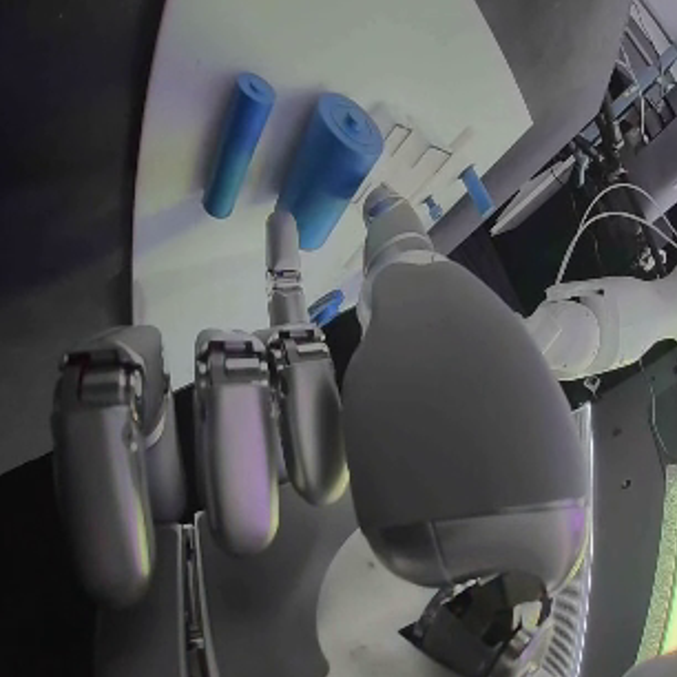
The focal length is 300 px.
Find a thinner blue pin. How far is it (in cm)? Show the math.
Location: (240, 142)
Opposite edges: (214, 215), (259, 78)
Apparent span = √((259 − 214)² + (215 − 78)²) = 144 px
Real span ≈ 4.8 cm
Depth = focal length × real span / apparent span = 300 × 4.8 / 144 = 10.0 cm
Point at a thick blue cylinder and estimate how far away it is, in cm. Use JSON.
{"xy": [326, 167], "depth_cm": 11.7}
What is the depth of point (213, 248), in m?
0.157
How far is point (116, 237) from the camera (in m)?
0.110
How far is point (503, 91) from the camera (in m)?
0.196
